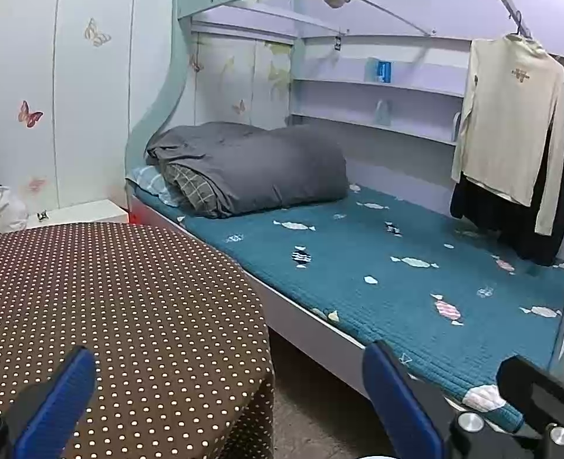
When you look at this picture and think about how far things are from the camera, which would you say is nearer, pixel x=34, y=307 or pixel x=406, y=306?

pixel x=34, y=307

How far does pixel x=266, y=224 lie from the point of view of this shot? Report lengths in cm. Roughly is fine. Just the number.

145

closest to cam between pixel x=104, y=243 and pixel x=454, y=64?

pixel x=104, y=243

